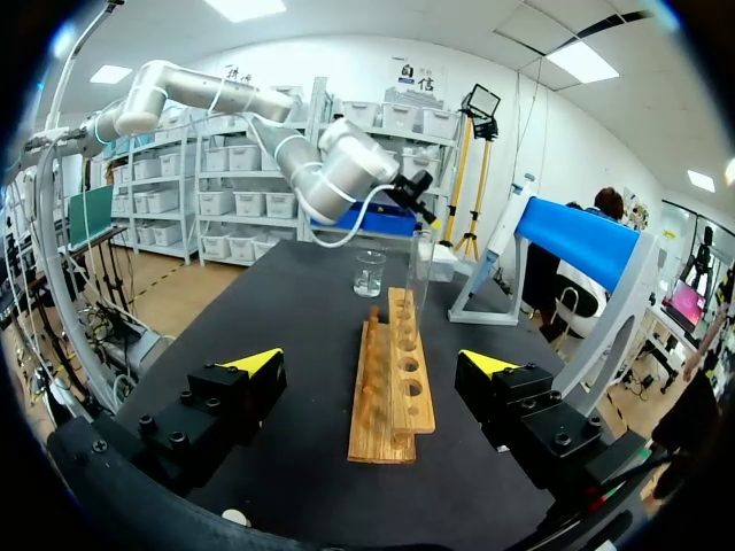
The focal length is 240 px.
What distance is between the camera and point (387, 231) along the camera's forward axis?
1.909 meters

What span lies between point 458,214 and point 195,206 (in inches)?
105.65

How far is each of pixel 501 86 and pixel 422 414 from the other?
118.65 inches

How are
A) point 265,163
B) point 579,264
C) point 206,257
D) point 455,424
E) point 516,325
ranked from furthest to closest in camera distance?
point 206,257 → point 265,163 → point 516,325 → point 455,424 → point 579,264

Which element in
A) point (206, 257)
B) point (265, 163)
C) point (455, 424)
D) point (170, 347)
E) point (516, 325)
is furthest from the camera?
point (206, 257)

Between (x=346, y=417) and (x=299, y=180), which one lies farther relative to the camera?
(x=299, y=180)

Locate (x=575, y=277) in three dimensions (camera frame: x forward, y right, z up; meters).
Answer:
(0.876, 0.994, -0.040)

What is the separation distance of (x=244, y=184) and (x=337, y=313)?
2.504 metres

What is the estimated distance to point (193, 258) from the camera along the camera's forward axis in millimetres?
2231

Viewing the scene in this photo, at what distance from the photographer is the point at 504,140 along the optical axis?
2057 mm

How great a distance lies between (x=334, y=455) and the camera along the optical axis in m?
0.192

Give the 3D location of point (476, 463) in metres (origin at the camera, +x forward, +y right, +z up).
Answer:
(0.183, 0.113, -0.212)

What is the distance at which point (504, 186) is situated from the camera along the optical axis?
225.0cm

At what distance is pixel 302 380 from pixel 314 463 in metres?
0.120

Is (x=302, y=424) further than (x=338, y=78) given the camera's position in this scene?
No

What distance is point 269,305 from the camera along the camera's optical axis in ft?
1.415

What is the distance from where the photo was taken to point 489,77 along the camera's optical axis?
1.782m

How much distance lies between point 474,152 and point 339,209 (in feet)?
7.380

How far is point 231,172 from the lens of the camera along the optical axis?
1.778m

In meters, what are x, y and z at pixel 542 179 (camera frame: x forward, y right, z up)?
(2.195, 1.999, 1.051)

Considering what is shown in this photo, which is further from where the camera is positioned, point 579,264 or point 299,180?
point 299,180

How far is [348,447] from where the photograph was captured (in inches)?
8.04

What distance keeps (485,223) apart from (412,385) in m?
2.571
